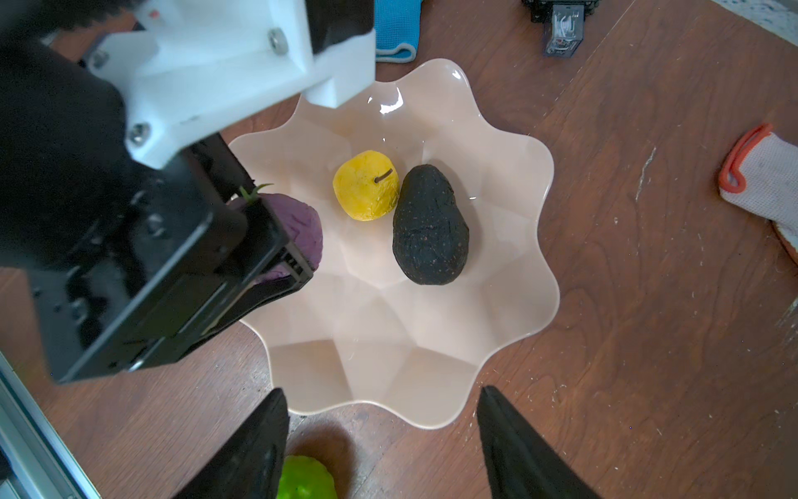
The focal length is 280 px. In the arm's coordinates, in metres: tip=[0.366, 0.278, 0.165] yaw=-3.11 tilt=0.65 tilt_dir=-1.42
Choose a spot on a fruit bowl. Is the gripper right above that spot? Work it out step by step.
Fruit bowl: pixel (375, 338)
Going straight down, the gripper lands at: (394, 343)
Offset right in the picture ≈ -0.015 m
Offset up in the picture ≈ 0.002 m
Picture right, in the arm's axes = (cos(yaw), sin(yaw)) = (cos(-3.11), sin(-3.11)) = (-1.000, -0.032)
Picture up, in the arm's axes = (-sin(yaw), cos(yaw)) = (0.032, -1.000)
Move = offset right × picture right + offset up × picture up = -0.015 × (-1.000, -0.032) + 0.002 × (0.032, -1.000) = (0.015, -0.002) m
New position = tip + move = (0.366, 0.278) + (0.015, -0.002) = (0.381, 0.276) m
Length of the move = √(0.015² + (-0.002)²) = 0.015 m
Lined up (within 0.02 m)? 0.015 < 0.02, so yes
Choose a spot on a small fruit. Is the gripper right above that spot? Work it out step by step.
Small fruit: pixel (367, 179)
Going straight down, the gripper lands at: (394, 343)
Offset right in the picture ≈ -0.020 m
Offset up in the picture ≈ 0.119 m
Picture right, in the arm's axes = (cos(yaw), sin(yaw)) = (cos(-3.11), sin(-3.11)) = (-1.000, -0.032)
Picture up, in the arm's axes = (-sin(yaw), cos(yaw)) = (0.032, -1.000)
Move = offset right × picture right + offset up × picture up = -0.020 × (-1.000, -0.032) + 0.119 × (0.032, -1.000) = (0.024, -0.118) m
New position = tip + move = (0.366, 0.278) + (0.024, -0.118) = (0.390, 0.160) m
Length of the move = √(0.024² + (-0.118)²) = 0.120 m
Lined up (within 0.02 m)? 0.120 ≥ 0.02, so no
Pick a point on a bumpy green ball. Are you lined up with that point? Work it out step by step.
Bumpy green ball: pixel (306, 480)
Going straight down, the gripper lands at: (394, 343)
Offset right in the picture ≈ -0.063 m
Offset up in the picture ≈ -0.087 m
Picture right, in the arm's axes = (cos(yaw), sin(yaw)) = (cos(-3.11), sin(-3.11)) = (-1.000, -0.032)
Picture up, in the arm's axes = (-sin(yaw), cos(yaw)) = (0.032, -1.000)
Move = offset right × picture right + offset up × picture up = -0.063 × (-1.000, -0.032) + (-0.087) × (0.032, -1.000) = (0.060, 0.089) m
New position = tip + move = (0.366, 0.278) + (0.060, 0.089) = (0.426, 0.367) m
Length of the move = √(0.060² + 0.089²) = 0.107 m
Lined up (within 0.02 m)? 0.107 ≥ 0.02, so no
